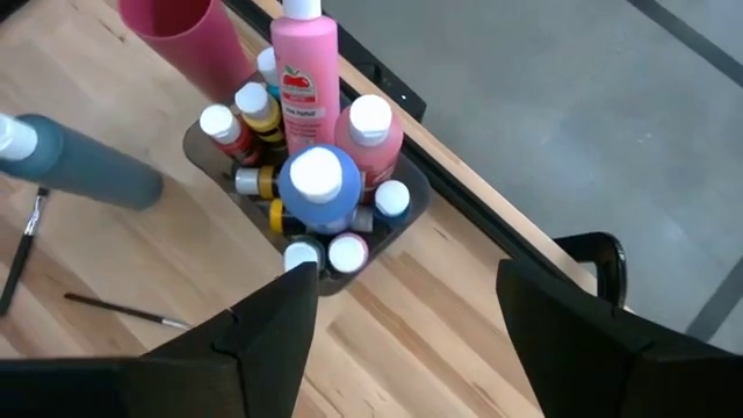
(1) How far must I translate sideways so my jaws align with the white cap at (369, 114), in centimetres? Just the number. Positive means right.
Solution: -1.7
(2) What left-right shift would put the TCP in line with the pink cup, in centimetres? Just the number. Use signs: + is right.
Solution: -20.9
(3) How far from the camera would you say the pink paint bottle at (303, 30) is, in centimetres? Just the number.
Solution: 27.0
(4) What's the spacing between the jaw tips and the blue paint bottle at (320, 174), in centimetres? Just the number.
Solution: 10.6
(5) How much reach is still needed along the approach axis to get level with the white cap at (369, 114), in centimetres? Just the number.
Solution: 15.2
